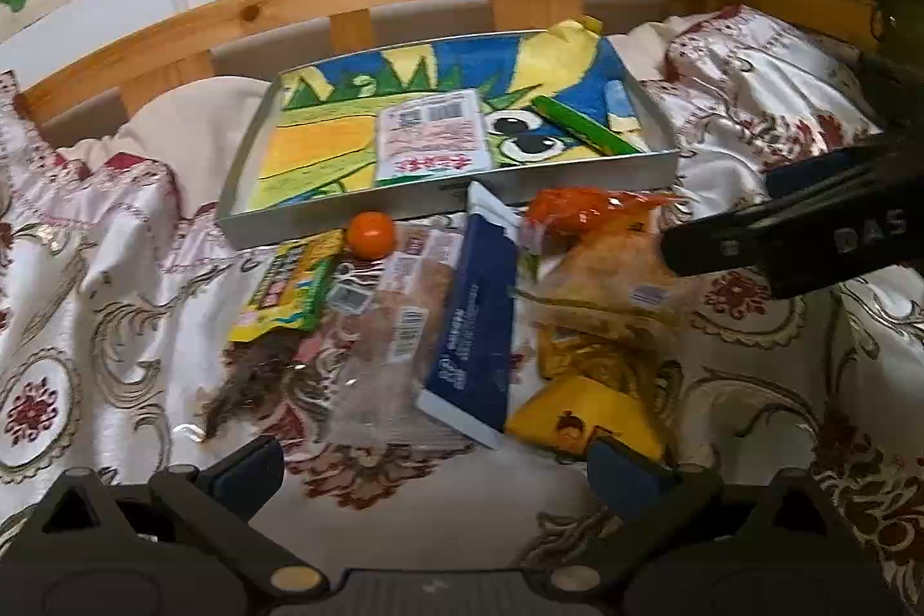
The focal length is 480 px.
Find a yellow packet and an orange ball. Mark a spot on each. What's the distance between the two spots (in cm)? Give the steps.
Yellow packet: pixel (588, 412), depth ≈ 17.6 cm
Orange ball: pixel (370, 233), depth ≈ 30.9 cm
Difference across the image ≈ 13.9 cm
Depth difference = 30.9 - 17.6 = 13.3 cm
Straight-line distance = √(difference across the image² + depth difference²) = √(13.9² + 13.3²) = 19.2 cm
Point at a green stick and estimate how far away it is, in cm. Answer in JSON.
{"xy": [588, 125], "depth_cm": 35.1}
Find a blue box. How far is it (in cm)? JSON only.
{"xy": [474, 323], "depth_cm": 23.1}
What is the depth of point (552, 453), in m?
0.18
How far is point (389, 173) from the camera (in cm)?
36.5
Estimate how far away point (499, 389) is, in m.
0.22
